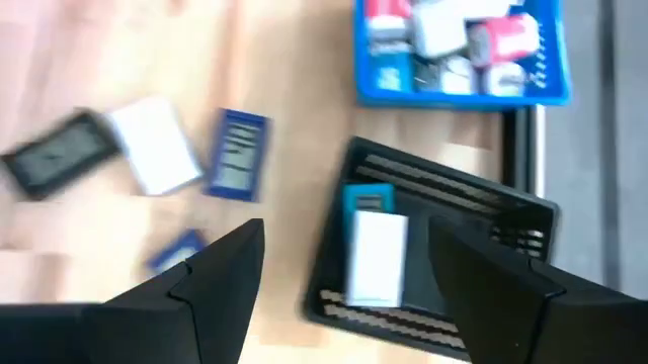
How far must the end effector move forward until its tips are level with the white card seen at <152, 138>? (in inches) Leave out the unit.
4.7

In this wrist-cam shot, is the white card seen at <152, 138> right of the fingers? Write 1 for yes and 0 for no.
0

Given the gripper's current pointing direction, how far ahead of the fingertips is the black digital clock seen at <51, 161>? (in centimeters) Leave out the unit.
10.7

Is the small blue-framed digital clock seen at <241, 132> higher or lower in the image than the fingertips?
higher

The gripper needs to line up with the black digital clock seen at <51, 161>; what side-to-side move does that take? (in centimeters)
left: 18.7

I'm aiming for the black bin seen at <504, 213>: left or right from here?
right

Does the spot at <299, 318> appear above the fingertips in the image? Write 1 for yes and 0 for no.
0

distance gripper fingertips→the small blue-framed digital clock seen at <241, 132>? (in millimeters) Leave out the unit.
151

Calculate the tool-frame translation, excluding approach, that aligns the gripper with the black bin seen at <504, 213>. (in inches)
right: 5.1 and down: 2.2

